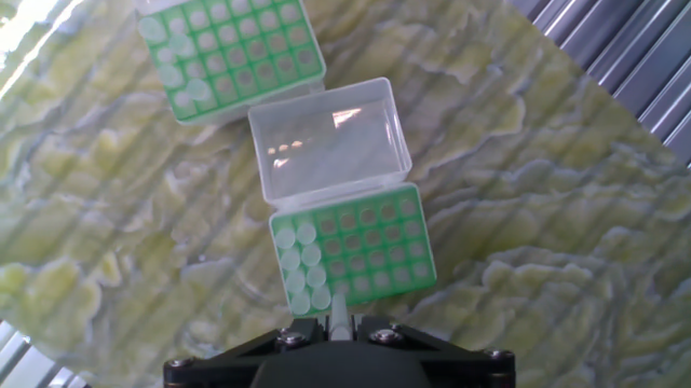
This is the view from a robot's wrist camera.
For this image, determine the depth of the surface at 342,190. Round it. Tell me briefly.
=> Somewhere near 42 cm.
Quick one: depth of the surface at 511,210? Round it. Answer in a sentence.
=> It's 53 cm away.
Is the surface at 536,213 at less than 100 cm from the camera?
=> yep
Distance from the surface at 536,213 to the surface at 79,182? Round it. Answer in a sentence.
=> They're about 49 cm apart.
What is the depth value of the surface at 132,97? Round it. Tell me briefly.
=> Approximately 51 cm.
So is the surface at 79,182 further from the camera than 100 cm, would you say?
=> nope
the depth at the surface at 241,248? Round it. Answer in a sentence.
=> That's 53 cm.
